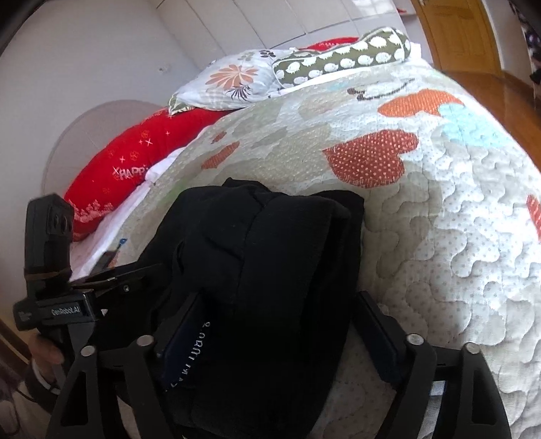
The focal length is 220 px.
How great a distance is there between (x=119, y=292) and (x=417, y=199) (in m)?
0.213

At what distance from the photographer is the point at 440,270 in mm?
88

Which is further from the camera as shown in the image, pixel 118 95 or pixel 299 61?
pixel 118 95

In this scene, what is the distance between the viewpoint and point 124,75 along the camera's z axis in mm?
1329

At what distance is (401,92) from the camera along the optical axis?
0.236 metres

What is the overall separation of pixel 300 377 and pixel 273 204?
91 millimetres

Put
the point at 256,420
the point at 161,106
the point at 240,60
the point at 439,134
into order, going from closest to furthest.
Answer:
the point at 256,420 → the point at 439,134 → the point at 240,60 → the point at 161,106

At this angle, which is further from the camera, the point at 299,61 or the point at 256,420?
the point at 299,61

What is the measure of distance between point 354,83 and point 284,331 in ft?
1.504

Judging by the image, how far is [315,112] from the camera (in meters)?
0.322

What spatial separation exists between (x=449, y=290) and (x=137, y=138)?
0.945 metres

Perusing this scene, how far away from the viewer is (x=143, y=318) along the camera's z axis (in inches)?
5.34

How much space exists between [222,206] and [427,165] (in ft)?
0.518

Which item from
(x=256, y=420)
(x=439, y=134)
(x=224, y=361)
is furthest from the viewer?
(x=439, y=134)

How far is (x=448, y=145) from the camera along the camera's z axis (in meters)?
0.137

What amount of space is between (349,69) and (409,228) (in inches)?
21.91

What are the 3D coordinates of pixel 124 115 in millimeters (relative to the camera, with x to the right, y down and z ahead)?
(-1220, -896, 1404)

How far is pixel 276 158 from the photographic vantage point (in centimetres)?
26.8

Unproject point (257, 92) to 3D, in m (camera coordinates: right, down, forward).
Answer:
(-0.045, -0.416, 0.636)

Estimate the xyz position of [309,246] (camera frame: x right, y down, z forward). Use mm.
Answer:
(18, 13, 102)

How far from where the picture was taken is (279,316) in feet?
0.305

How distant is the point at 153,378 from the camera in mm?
47

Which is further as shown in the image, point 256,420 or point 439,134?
point 439,134
